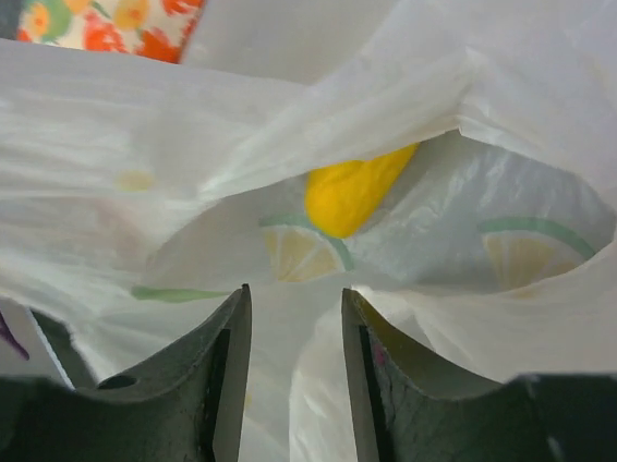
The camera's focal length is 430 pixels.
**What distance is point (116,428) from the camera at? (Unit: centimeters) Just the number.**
4.5

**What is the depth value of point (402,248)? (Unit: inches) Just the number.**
10.8

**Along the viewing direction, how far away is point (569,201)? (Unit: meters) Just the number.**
0.231

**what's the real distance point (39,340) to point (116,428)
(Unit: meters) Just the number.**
0.509

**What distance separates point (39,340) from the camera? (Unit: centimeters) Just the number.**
46.0

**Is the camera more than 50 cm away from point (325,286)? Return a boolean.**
False

